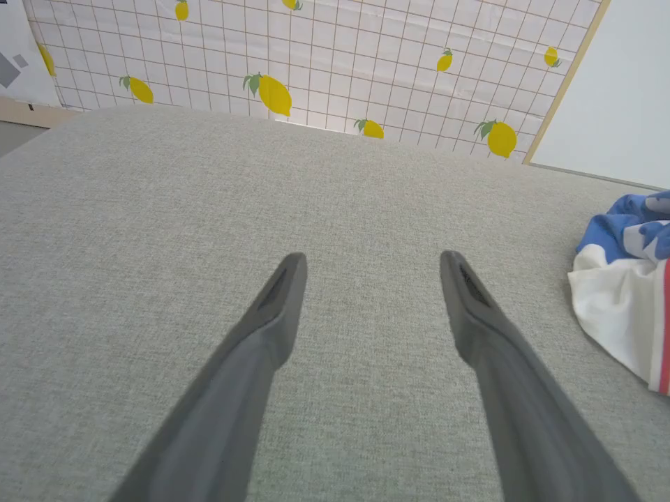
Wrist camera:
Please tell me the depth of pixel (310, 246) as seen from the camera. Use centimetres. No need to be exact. 22
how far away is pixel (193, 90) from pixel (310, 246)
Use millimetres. 782
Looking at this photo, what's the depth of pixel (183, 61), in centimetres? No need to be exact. 78
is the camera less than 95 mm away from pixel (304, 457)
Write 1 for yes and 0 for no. 0
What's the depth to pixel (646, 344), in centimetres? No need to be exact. 17
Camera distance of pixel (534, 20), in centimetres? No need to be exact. 64
